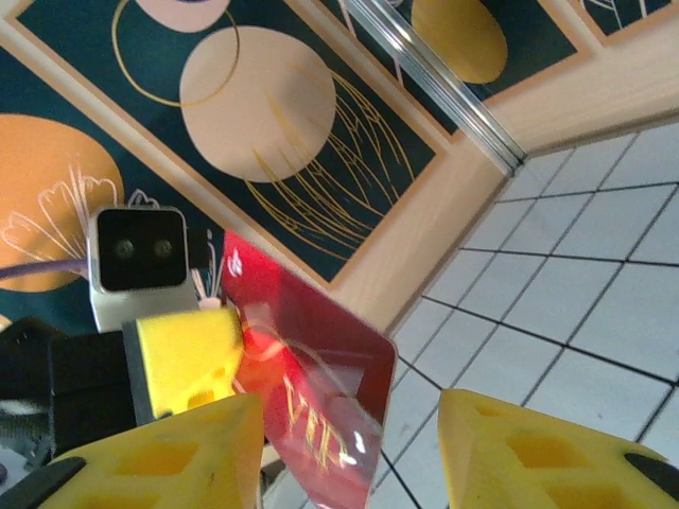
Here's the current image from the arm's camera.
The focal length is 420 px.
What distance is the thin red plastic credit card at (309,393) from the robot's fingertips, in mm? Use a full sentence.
The thin red plastic credit card at (309,393) is located 17 millimeters from the end effector's fingertips.
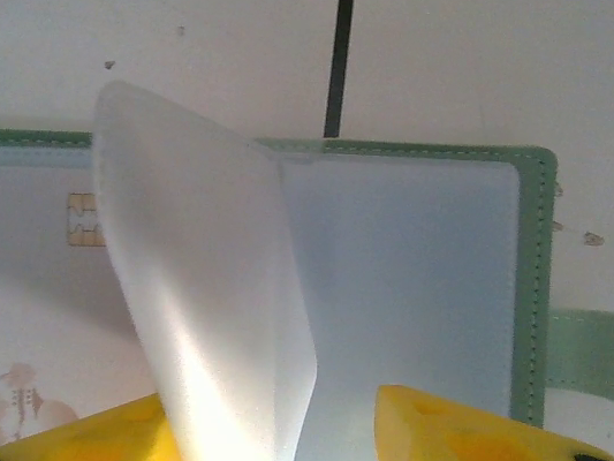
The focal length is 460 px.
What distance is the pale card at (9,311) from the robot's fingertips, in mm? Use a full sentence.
The pale card at (9,311) is located 62 millimeters from the end effector's fingertips.
